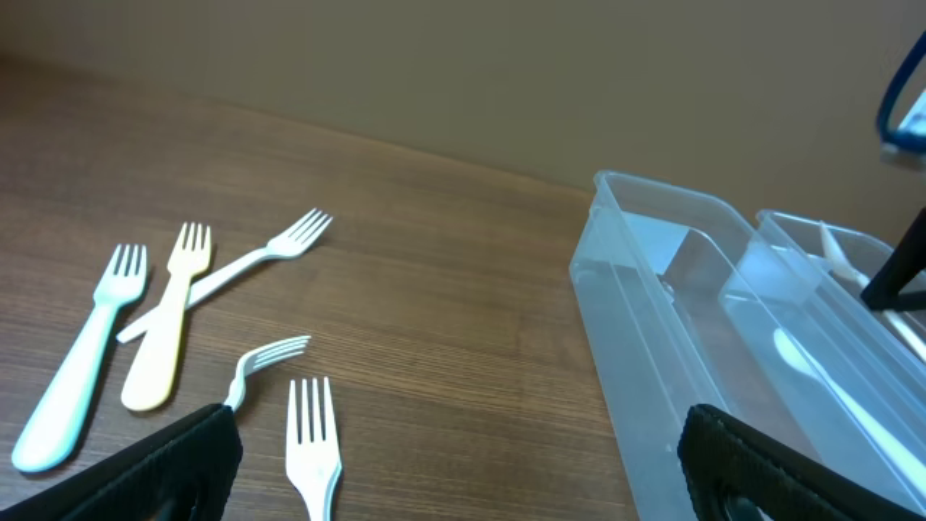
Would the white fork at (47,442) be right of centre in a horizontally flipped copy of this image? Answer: yes
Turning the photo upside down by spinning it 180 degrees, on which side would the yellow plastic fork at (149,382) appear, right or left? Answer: right
